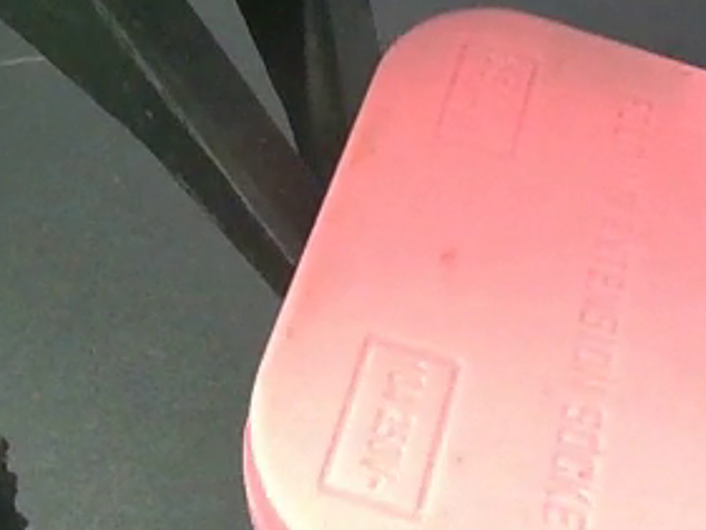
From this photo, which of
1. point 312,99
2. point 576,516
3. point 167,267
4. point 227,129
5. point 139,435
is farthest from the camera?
point 167,267

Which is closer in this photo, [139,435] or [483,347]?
[483,347]

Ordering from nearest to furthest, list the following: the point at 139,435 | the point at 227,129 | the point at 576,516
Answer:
1. the point at 576,516
2. the point at 227,129
3. the point at 139,435

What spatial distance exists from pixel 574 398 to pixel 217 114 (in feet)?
0.163

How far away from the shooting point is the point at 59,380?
22.3 centimetres

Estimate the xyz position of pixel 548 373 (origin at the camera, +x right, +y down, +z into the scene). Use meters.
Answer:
(0.018, 0.010, 0.090)

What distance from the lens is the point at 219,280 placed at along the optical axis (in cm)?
23.1

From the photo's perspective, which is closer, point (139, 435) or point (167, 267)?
point (139, 435)

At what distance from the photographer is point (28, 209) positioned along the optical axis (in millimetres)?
250

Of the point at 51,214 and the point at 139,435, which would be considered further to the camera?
the point at 51,214

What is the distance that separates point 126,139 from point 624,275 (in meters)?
0.188

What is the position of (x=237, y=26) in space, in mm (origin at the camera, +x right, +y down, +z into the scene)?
(-32, -67, 274)

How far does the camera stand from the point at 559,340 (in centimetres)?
9.1

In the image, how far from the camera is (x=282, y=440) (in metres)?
0.087

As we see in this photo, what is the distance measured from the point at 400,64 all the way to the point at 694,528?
54 mm

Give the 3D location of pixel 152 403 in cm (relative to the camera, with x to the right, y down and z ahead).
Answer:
(-4.2, 2.9, 21.7)

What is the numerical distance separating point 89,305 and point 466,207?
0.507 ft

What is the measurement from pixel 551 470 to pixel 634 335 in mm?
15

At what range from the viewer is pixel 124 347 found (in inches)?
8.86

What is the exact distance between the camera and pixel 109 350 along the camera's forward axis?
0.739 feet

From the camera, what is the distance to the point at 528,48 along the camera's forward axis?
0.105m

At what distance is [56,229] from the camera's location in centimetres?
24.5
